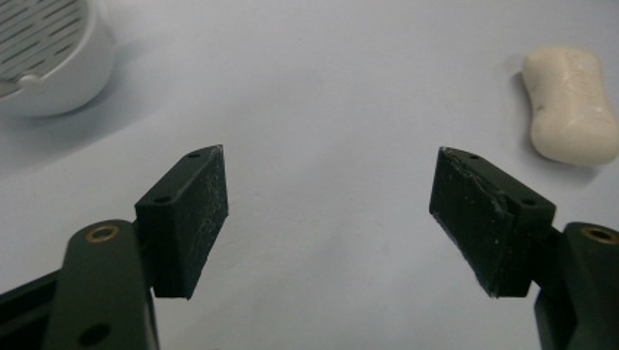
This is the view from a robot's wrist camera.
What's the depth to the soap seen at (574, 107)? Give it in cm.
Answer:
19.8 centimetres from the camera.
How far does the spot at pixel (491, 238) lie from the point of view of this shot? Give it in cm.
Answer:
It's 7.8 centimetres away.
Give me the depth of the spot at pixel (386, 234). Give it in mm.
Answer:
The camera is 185 millimetres from the spot at pixel (386, 234).
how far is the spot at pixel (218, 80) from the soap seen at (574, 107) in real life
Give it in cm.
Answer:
About 23.4 centimetres apart.
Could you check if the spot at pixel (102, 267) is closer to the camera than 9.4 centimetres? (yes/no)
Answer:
yes
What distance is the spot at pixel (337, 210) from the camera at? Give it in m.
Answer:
Looks like 0.189 metres.
